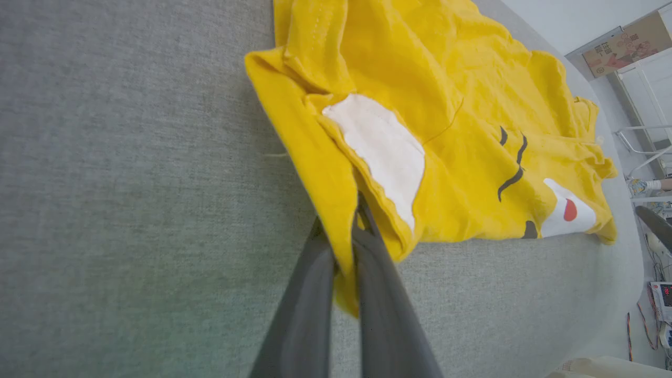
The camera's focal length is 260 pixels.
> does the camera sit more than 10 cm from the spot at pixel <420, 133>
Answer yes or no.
yes
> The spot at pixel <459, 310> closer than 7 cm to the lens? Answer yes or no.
no
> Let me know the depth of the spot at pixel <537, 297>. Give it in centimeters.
approx. 21 cm
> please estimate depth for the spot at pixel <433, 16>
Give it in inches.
approx. 7 in
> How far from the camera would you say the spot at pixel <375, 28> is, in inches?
approx. 5 in
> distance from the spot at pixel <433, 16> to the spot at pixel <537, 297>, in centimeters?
approx. 24 cm
